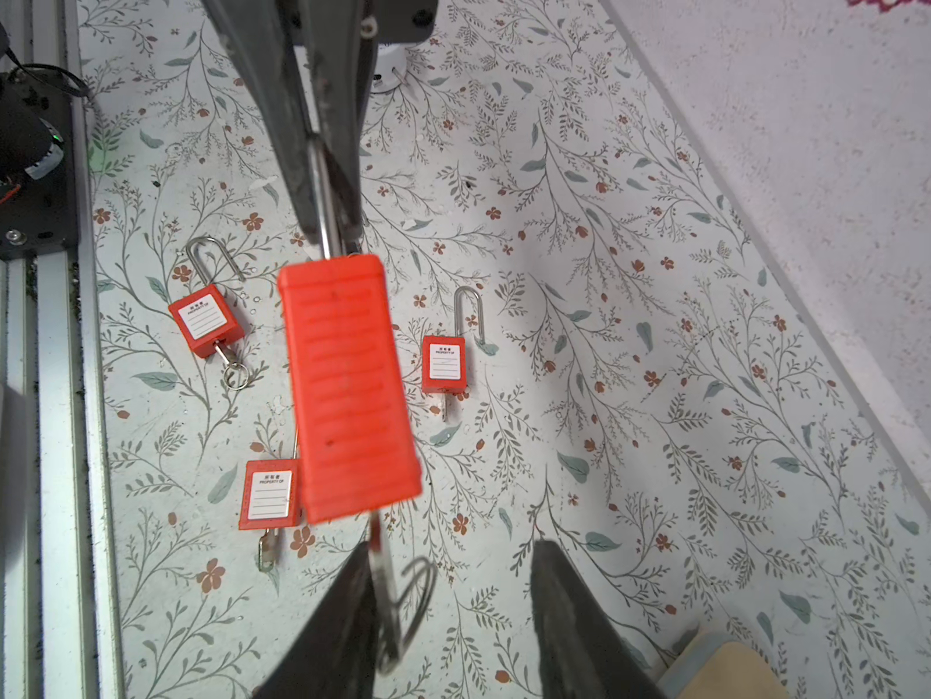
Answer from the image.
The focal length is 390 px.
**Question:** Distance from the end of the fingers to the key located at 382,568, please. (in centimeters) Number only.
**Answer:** 1.7

